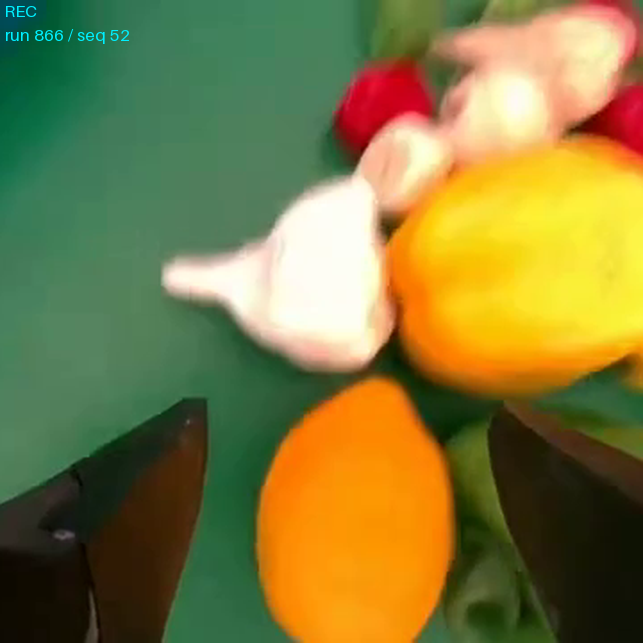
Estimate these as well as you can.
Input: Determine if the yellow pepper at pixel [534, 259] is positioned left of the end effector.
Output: no
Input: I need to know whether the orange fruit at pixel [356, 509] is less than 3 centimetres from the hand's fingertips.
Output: no
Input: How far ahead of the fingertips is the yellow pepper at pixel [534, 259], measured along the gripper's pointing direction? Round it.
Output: 6 centimetres
